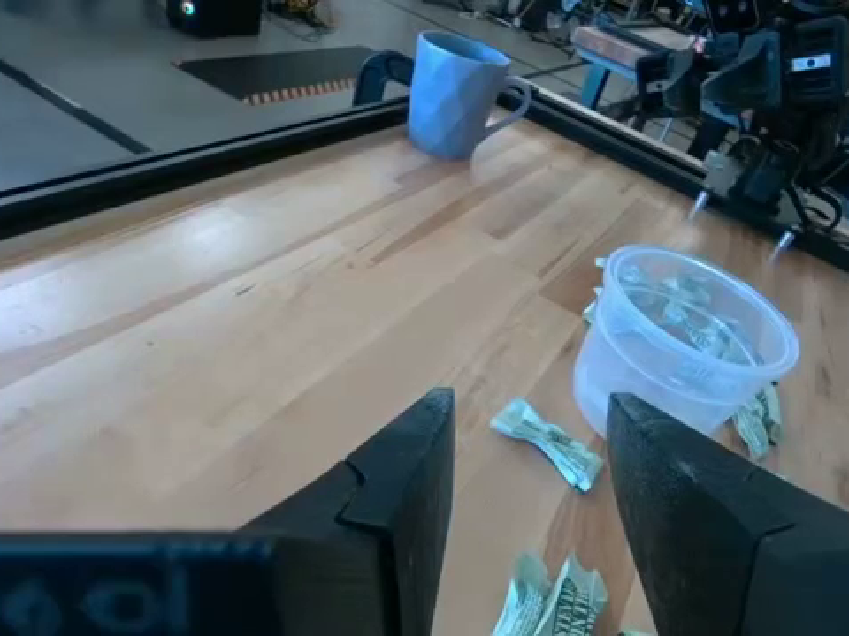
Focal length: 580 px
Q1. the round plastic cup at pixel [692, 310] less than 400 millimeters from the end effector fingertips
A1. yes

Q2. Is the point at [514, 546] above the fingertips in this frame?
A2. no

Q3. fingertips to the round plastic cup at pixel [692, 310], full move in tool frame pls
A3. 113 millimeters to the right; 55 millimeters down; 232 millimeters forward

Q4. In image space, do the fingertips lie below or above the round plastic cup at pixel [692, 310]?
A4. below

